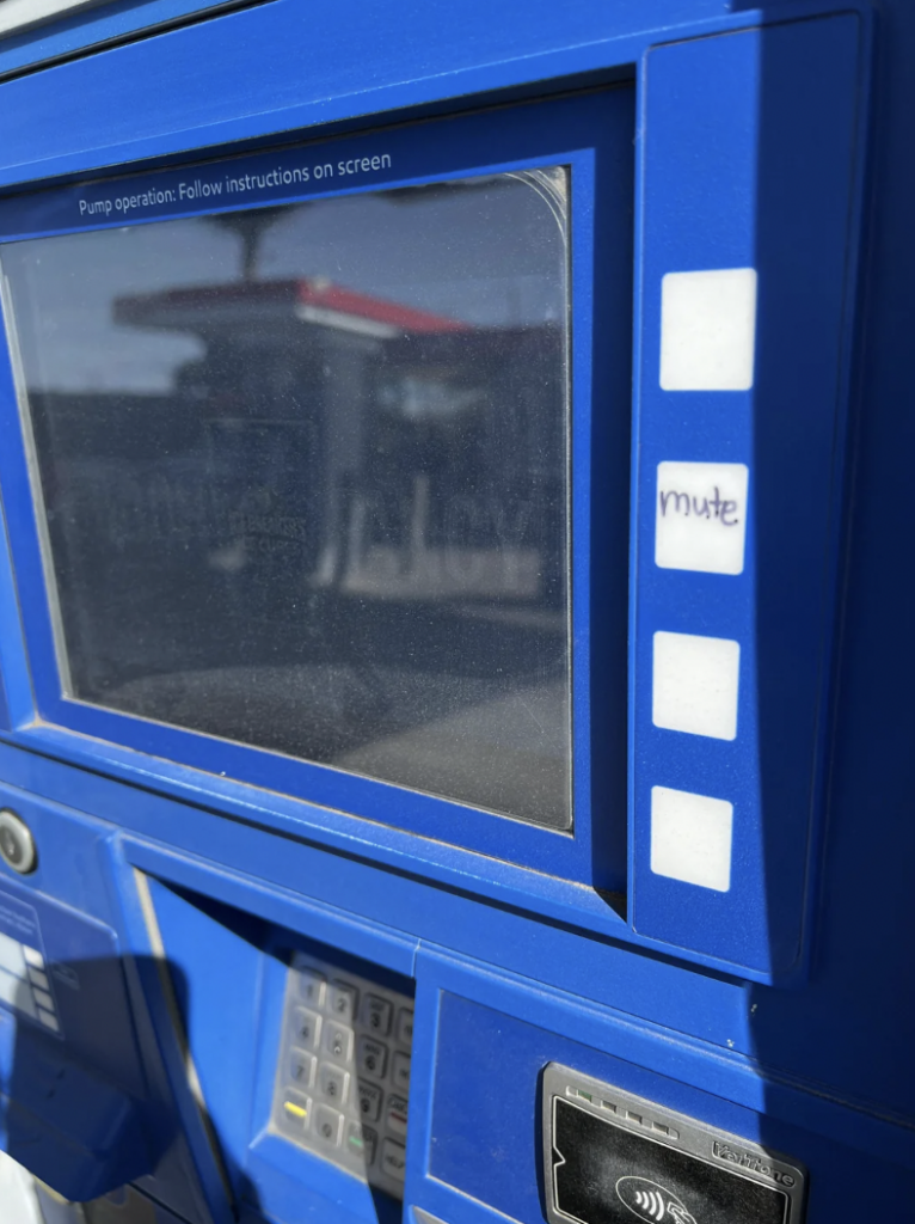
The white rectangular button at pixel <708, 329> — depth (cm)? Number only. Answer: 34.4
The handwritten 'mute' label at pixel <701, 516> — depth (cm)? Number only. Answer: 35.4
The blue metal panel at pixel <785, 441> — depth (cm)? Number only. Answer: 33.9
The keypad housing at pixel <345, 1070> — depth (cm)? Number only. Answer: 56.5
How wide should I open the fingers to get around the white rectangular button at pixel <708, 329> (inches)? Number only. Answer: 1.2
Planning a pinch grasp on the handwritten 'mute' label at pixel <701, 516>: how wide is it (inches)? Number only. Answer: 1.1
